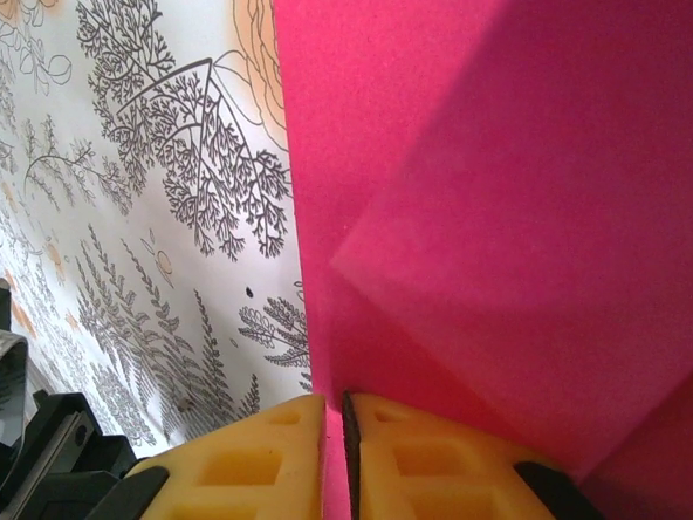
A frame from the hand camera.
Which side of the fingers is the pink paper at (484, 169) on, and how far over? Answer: For the pink paper at (484, 169): 0.017 metres right.
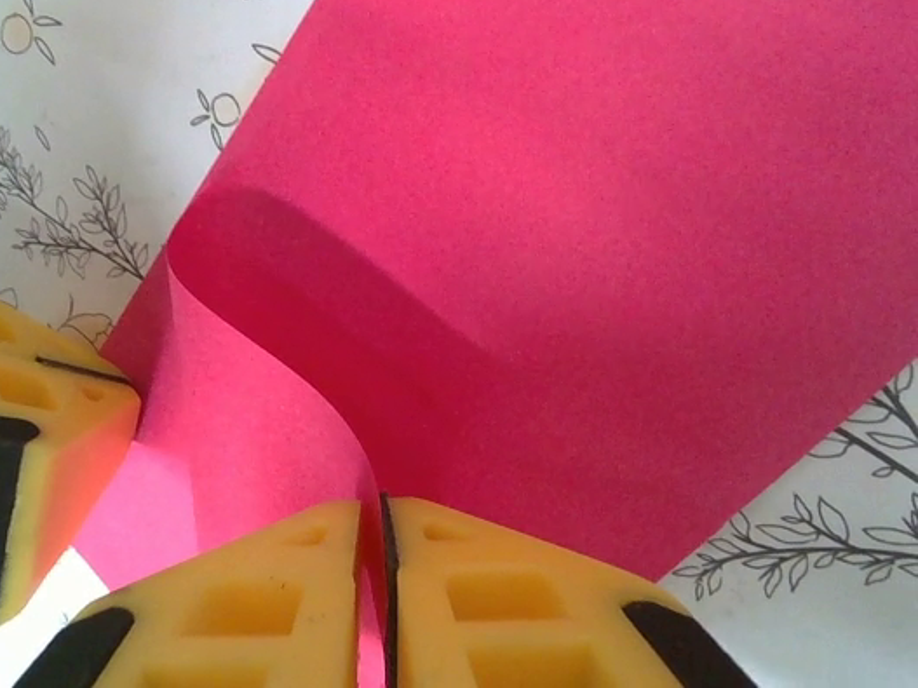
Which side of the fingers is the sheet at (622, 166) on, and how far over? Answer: For the sheet at (622, 166): 0.035 metres right.
